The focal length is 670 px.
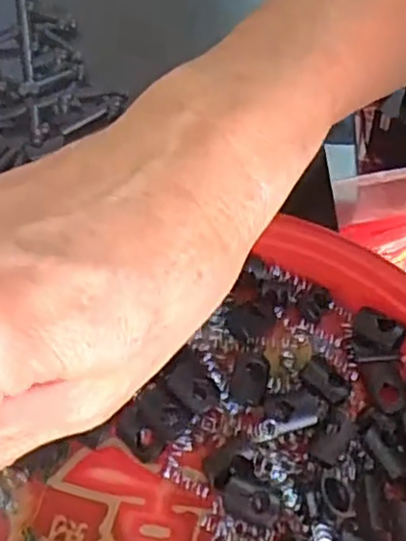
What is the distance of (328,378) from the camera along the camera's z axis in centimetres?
28.0

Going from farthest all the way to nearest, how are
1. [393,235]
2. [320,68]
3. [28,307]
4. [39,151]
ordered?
[393,235], [39,151], [320,68], [28,307]

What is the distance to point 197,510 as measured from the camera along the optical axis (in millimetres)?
271

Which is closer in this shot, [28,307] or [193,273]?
[28,307]

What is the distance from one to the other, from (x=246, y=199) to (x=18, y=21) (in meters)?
0.248

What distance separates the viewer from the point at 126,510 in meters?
0.272

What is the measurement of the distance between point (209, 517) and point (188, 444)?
27mm

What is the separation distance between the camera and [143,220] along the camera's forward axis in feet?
0.516

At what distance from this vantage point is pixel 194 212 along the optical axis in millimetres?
163

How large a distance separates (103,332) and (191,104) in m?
0.067

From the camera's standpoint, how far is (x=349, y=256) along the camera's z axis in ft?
0.936

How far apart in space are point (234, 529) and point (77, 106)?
0.212 metres

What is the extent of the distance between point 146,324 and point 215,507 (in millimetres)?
134

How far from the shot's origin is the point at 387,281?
0.281m

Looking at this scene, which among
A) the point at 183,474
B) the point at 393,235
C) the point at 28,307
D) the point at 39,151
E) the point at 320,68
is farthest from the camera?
the point at 393,235

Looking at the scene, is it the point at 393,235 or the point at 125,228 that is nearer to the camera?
the point at 125,228

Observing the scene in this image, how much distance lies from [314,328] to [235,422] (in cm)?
5.1

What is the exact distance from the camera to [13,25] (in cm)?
35.7

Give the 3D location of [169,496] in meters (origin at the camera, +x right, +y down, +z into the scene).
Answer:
(-0.013, 0.086, 0.273)

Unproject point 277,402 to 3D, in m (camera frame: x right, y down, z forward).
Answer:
(0.029, 0.051, 0.277)

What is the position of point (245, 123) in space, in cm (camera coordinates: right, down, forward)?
(1.1, -3.9, 17.5)

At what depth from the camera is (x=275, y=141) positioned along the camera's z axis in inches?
7.01

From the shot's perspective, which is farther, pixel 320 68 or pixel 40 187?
pixel 320 68
